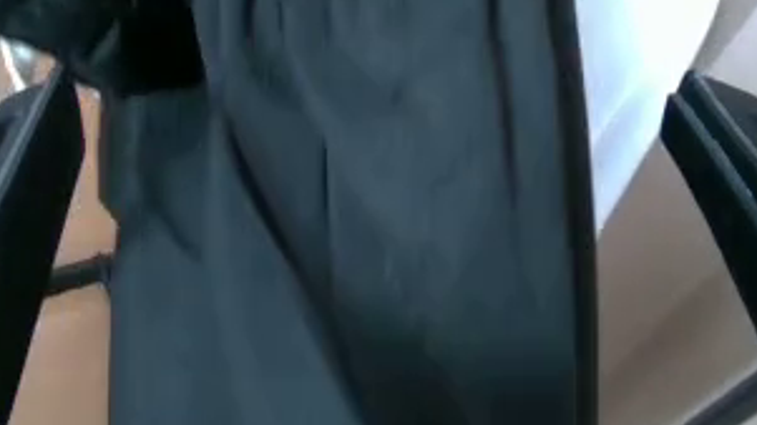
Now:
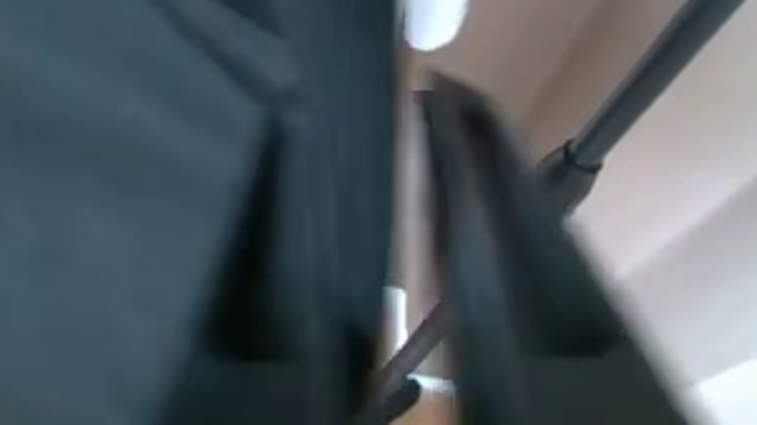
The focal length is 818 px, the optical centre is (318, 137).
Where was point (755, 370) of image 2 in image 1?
out of view
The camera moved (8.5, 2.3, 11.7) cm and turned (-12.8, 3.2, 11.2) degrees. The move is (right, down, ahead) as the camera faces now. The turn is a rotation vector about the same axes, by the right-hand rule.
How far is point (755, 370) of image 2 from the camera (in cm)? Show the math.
In image 1: out of view, so can't triangulate
Estimated depth ~ 80.3 cm
